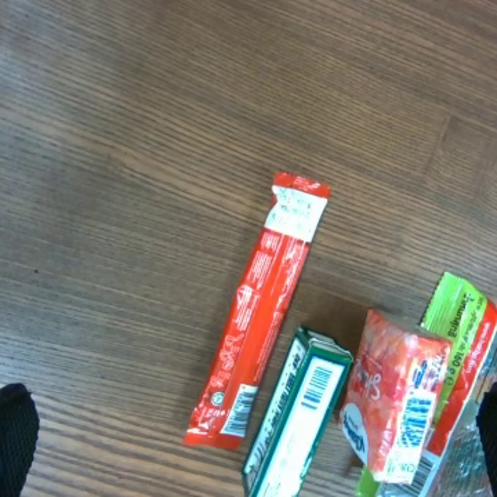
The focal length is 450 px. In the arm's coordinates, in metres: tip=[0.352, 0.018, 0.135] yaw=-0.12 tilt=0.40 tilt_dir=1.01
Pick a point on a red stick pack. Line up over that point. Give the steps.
Red stick pack: pixel (261, 303)
Where the gripper would land: (209, 285)
Error right in the picture ≈ 0.026 m
Error up in the picture ≈ -0.008 m
Picture right, in the arm's axes = (cos(yaw), sin(yaw)) = (cos(-0.12), sin(-0.12)) = (0.993, -0.120)
Picture up, in the arm's axes = (-sin(yaw), cos(yaw)) = (0.120, 0.993)
Move = error right · picture right + error up · picture up = 0.026 · (0.993, -0.120) + (-0.008) · (0.120, 0.993) = (0.025, -0.011) m
Target = tip + move = (0.352, 0.018) + (0.025, -0.011) = (0.377, 0.007) m
Distance to move = √(0.025² + (-0.011)²) = 0.027 m
Lined up before moving (within 0.02 m)? 0.027 ≥ 0.02, so no
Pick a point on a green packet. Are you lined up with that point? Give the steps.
Green packet: pixel (312, 377)
Where the gripper would land: (209, 285)
Error right in the picture ≈ 0.048 m
Error up in the picture ≈ -0.042 m
Picture right, in the arm's axes = (cos(yaw), sin(yaw)) = (cos(-0.12), sin(-0.12)) = (0.993, -0.120)
Picture up, in the arm's axes = (-sin(yaw), cos(yaw)) = (0.120, 0.993)
Move = error right · picture right + error up · picture up = 0.048 · (0.993, -0.120) + (-0.042) · (0.120, 0.993) = (0.043, -0.047) m
Target = tip + move = (0.352, 0.018) + (0.043, -0.047) = (0.395, -0.029) m
Distance to move = √(0.043² + (-0.047)²) = 0.064 m
Lined up (within 0.02 m)? 0.064 ≥ 0.02, so no
